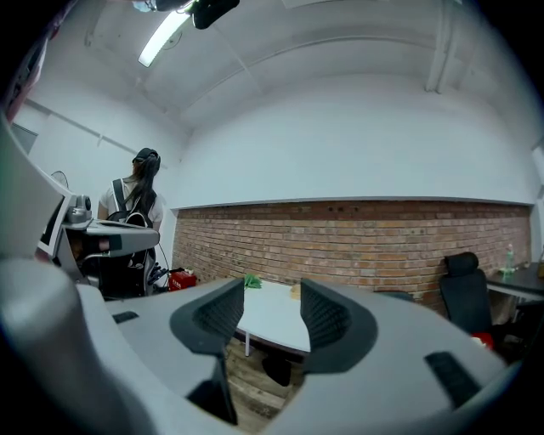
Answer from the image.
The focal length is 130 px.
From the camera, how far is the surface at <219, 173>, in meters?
approx. 1.353 meters

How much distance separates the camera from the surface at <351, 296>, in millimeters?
approx. 66 millimeters

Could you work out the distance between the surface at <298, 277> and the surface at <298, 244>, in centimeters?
approx. 25.9 centimeters

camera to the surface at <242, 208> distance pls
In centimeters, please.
approx. 129.2 centimeters

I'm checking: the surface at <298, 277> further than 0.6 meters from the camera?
yes

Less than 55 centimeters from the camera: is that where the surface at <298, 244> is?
no

